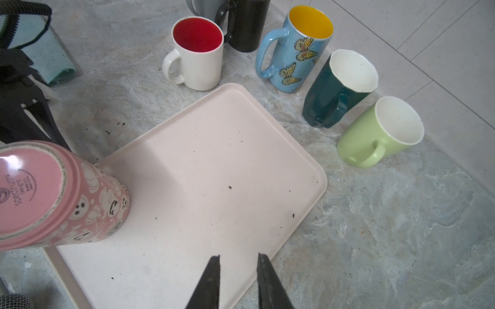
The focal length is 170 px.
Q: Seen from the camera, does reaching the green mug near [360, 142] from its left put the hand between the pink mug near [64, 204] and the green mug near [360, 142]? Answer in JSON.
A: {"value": "yes"}
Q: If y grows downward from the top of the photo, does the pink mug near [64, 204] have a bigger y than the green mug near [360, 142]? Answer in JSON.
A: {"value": "yes"}
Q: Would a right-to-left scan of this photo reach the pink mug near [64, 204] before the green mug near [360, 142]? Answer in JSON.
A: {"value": "no"}
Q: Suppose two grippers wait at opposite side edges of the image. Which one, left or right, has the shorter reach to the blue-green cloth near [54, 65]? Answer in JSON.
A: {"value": "left"}
